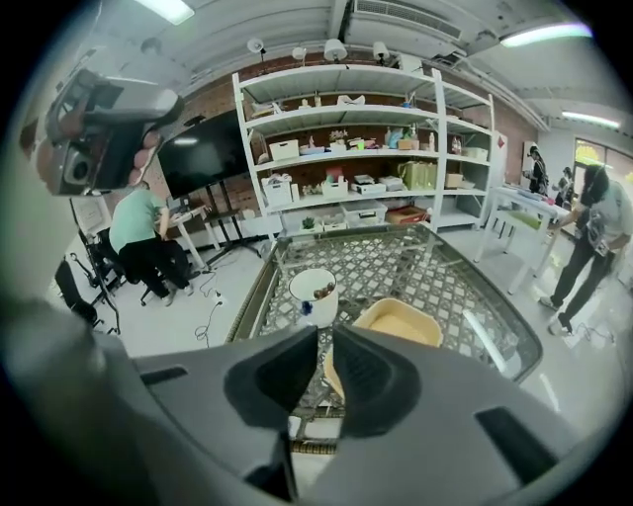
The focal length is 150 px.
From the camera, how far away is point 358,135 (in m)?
1.591

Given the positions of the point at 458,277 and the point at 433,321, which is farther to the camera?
the point at 458,277

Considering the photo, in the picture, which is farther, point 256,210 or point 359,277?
point 256,210

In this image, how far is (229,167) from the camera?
1.352 m

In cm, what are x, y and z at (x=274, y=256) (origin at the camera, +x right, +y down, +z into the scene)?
(-16.9, 1.8, 51.8)

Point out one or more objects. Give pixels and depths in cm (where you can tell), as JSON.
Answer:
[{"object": "cup", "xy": [313, 291]}, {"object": "container", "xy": [400, 321], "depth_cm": 23.8}]

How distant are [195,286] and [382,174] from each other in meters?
2.778

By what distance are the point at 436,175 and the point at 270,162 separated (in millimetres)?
1770

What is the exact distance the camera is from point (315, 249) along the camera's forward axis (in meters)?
0.533

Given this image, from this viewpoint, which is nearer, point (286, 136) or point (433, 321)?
point (433, 321)

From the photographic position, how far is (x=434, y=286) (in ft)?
1.018

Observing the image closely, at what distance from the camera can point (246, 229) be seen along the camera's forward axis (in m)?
2.167

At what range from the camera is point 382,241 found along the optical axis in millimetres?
513

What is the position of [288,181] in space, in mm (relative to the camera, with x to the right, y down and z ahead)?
(-319, -669, 1331)

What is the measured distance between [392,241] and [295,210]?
175.1 centimetres

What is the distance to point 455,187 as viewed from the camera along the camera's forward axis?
1.382 m

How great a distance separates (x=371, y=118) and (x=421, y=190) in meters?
0.995

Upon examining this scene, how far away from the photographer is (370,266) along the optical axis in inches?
16.28
